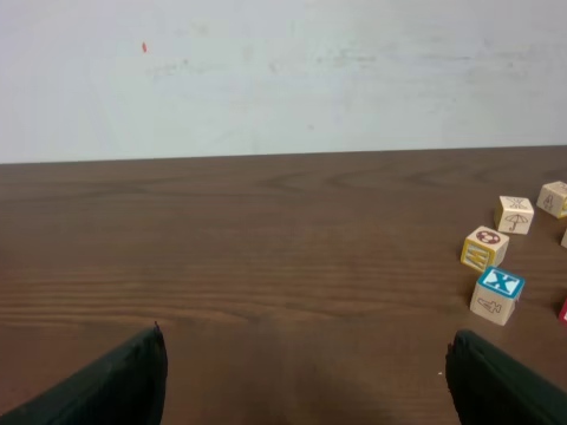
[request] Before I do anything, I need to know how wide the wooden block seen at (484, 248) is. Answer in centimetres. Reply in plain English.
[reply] Somewhere near 3.7 centimeters.
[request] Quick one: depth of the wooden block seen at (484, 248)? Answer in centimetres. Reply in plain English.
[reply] The wooden block seen at (484, 248) sits about 34.8 centimeters away.
